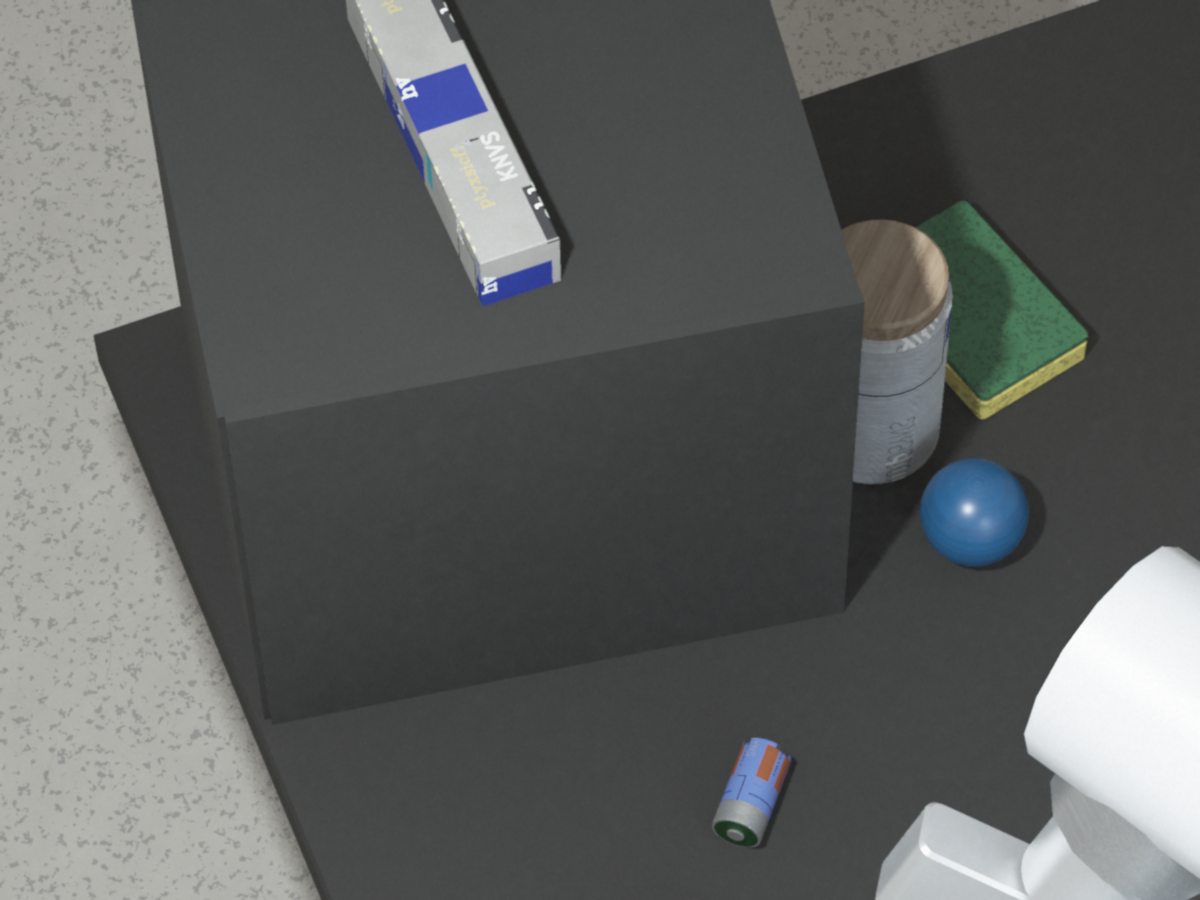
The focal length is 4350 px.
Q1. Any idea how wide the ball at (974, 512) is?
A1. roughly 0.06 m

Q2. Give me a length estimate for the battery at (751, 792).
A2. roughly 0.06 m

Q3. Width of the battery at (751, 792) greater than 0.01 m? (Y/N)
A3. Y

